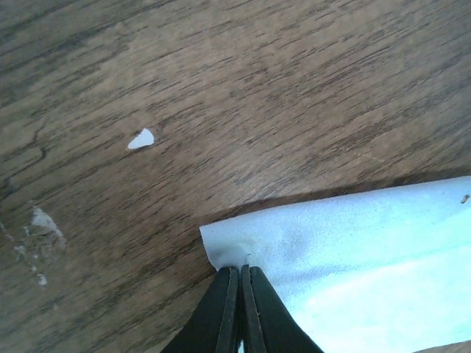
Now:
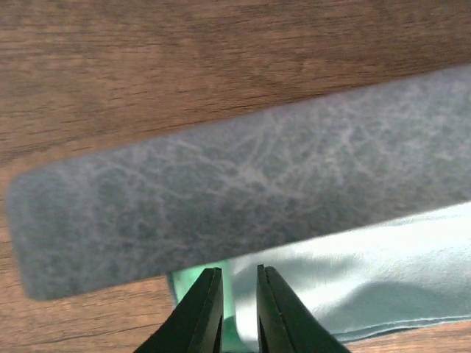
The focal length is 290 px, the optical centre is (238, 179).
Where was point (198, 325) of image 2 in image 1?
on the gripper
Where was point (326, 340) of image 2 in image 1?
on the gripper
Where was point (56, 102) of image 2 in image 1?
out of view
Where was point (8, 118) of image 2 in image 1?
out of view
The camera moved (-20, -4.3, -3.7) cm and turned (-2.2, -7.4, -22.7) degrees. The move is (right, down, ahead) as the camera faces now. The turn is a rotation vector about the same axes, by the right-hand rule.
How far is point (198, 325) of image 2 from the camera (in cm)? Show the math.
Match in image 1: it moves with the camera, so can't triangulate
Depth: about 5.8 cm
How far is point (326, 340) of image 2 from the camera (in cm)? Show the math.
Match in image 1: it moves with the camera, so can't triangulate
Depth: about 5.2 cm
